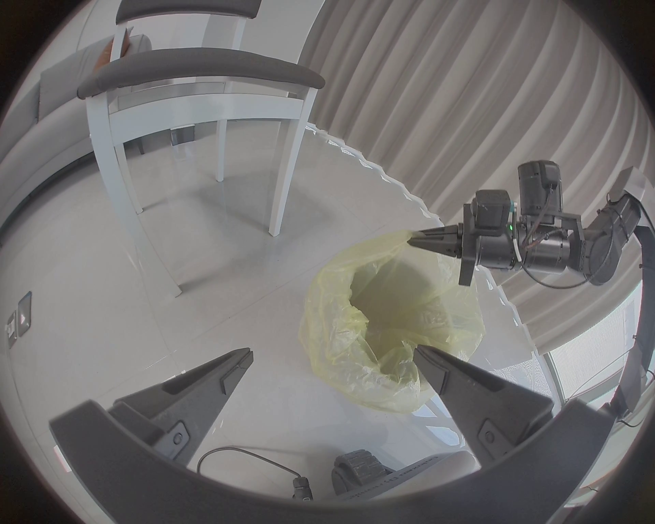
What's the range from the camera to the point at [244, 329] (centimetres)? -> 37.9 centimetres
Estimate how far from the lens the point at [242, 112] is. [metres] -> 0.199 metres
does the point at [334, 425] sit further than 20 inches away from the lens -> no
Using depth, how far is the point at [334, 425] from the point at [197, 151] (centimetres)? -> 124.5 centimetres
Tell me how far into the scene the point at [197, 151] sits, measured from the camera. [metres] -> 0.698 metres
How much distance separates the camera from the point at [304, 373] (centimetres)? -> 36.7 centimetres
